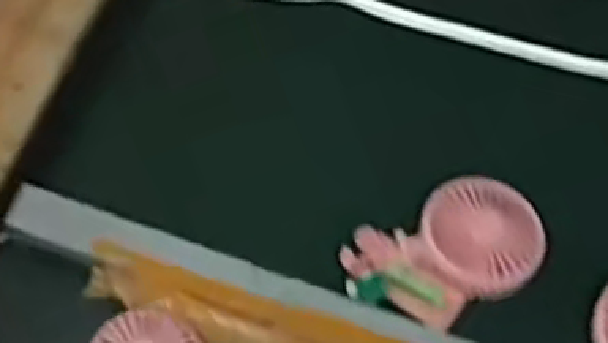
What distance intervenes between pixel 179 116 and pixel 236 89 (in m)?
0.054

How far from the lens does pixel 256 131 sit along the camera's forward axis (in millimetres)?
849

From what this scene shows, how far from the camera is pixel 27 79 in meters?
0.864

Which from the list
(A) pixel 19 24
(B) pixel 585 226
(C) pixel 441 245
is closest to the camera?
(C) pixel 441 245

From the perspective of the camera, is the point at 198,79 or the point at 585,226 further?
the point at 585,226

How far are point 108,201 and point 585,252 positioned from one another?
612 millimetres

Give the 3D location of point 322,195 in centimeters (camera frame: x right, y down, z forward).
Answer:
(1.5, 1.9, 83.6)

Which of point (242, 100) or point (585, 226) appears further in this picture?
point (585, 226)

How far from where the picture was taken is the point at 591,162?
120.4 centimetres

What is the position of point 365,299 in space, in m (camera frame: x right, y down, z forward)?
(0.046, 0.095, 0.787)

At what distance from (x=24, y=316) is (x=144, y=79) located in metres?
0.217

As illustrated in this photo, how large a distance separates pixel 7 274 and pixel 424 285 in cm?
33.0

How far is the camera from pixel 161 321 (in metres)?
0.763

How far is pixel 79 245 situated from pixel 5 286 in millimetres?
67

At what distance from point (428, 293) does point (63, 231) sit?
296mm

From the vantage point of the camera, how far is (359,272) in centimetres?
81.0

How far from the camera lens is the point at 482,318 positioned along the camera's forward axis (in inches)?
49.65

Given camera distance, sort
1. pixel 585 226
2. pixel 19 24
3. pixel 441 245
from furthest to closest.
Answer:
pixel 585 226
pixel 19 24
pixel 441 245

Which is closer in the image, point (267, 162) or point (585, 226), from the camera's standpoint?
point (267, 162)

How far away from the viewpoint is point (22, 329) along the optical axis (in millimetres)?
802

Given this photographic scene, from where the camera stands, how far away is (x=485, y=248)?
2.569ft

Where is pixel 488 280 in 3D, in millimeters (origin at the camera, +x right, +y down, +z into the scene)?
(136, 80, 785)

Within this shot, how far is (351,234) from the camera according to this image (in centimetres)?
83.5
